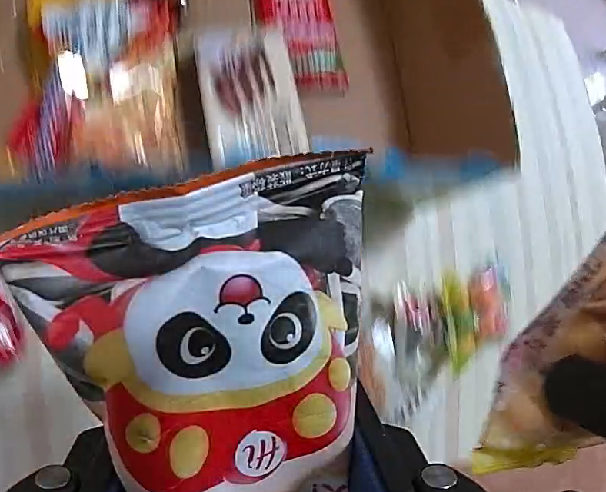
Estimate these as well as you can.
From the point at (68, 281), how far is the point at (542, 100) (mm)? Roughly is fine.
Somewhere around 491 mm.
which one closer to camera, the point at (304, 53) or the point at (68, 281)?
The point at (68, 281) is closer to the camera.
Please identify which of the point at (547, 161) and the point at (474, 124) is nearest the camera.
The point at (474, 124) is closer.
